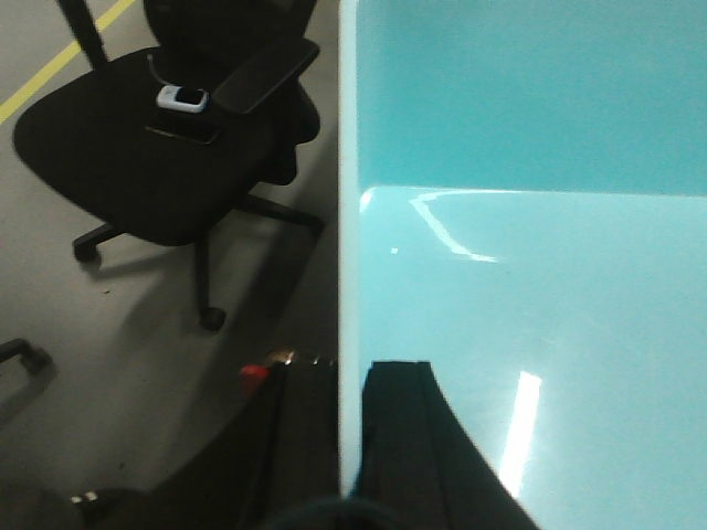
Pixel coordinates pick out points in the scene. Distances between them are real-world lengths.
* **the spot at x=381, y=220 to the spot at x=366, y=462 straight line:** 167 millimetres
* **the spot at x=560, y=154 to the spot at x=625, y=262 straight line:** 51 millimetres
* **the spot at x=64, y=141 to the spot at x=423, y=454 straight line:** 1145 millimetres
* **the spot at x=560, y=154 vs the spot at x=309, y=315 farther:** the spot at x=309, y=315
